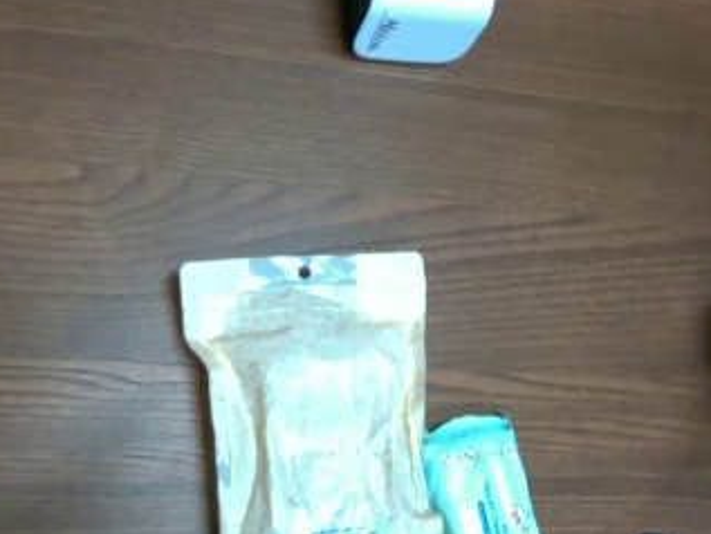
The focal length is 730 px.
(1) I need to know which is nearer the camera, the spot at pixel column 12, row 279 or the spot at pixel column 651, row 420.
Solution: the spot at pixel column 12, row 279
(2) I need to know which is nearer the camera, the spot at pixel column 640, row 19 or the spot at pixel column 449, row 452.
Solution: the spot at pixel column 449, row 452
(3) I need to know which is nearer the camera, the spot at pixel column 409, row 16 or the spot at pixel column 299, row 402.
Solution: the spot at pixel column 299, row 402
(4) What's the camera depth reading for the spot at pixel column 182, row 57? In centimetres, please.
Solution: 48.4 cm
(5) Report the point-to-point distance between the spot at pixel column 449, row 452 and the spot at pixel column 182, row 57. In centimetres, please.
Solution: 31.3 cm
